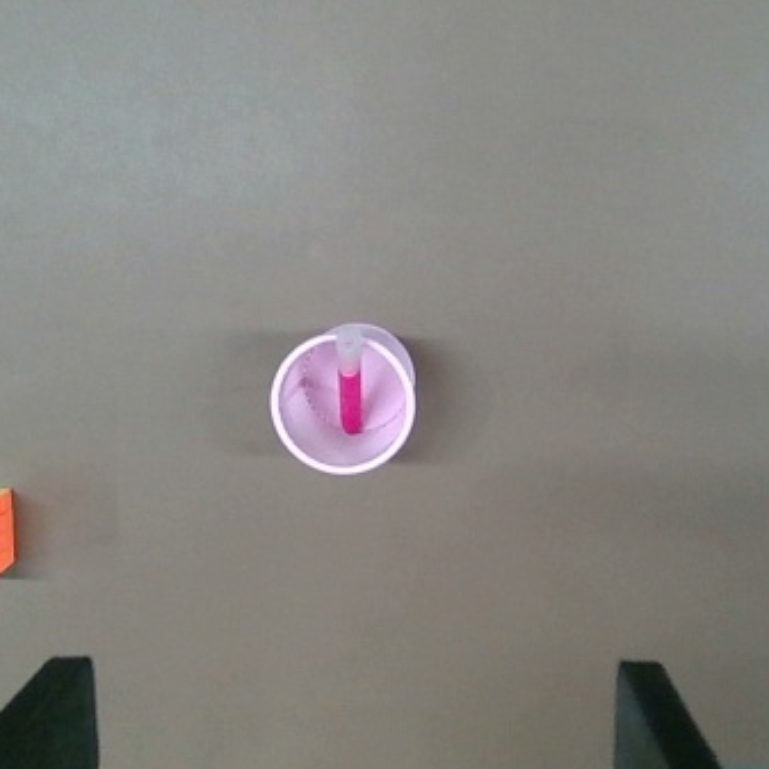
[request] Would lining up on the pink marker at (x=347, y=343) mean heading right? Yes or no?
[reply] no
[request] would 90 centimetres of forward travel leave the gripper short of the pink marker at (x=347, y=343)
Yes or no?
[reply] no
